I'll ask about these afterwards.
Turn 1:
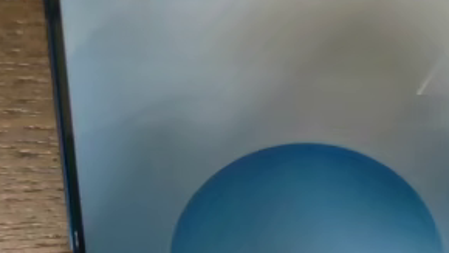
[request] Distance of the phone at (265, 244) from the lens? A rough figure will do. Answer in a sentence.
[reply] The z-distance from the camera to the phone at (265, 244) is 8 centimetres.
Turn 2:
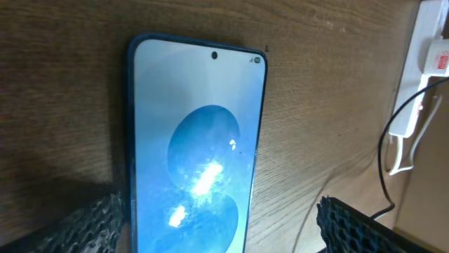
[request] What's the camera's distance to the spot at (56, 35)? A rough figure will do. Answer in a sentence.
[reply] The spot at (56, 35) appears at a camera distance of 7 centimetres.
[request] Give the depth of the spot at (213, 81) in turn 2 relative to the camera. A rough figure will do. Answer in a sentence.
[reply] The distance between the camera and the spot at (213, 81) in turn 2 comes out to 11 centimetres.
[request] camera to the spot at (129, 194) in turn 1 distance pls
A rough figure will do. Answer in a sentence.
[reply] The spot at (129, 194) in turn 1 lies at roughly 8 centimetres from the camera.
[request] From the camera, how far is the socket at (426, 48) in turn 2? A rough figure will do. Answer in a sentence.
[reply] From where the picture was taken, the socket at (426, 48) in turn 2 is about 33 centimetres away.
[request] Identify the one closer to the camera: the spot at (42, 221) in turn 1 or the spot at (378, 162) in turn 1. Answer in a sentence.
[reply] Comparing the spot at (42, 221) in turn 1 with the spot at (378, 162) in turn 1, the nearer to the camera is the spot at (378, 162) in turn 1.
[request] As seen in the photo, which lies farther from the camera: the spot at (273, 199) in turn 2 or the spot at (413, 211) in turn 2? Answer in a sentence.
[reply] Comparing how far the spot at (273, 199) in turn 2 and the spot at (413, 211) in turn 2 are from the camera, the farther is the spot at (413, 211) in turn 2.
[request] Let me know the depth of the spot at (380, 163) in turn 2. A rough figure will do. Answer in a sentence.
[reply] The distance from the camera to the spot at (380, 163) in turn 2 is 39 centimetres.
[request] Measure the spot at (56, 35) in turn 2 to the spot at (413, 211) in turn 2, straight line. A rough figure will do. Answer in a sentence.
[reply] The direct distance between the spot at (56, 35) in turn 2 and the spot at (413, 211) in turn 2 works out to 96 centimetres.
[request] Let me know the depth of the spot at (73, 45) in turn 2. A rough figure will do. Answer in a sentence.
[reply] In camera coordinates, the spot at (73, 45) in turn 2 has a depth of 8 centimetres.
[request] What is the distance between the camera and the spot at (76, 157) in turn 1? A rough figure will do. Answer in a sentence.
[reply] Along the camera's viewing axis, the spot at (76, 157) in turn 1 is 8 centimetres out.
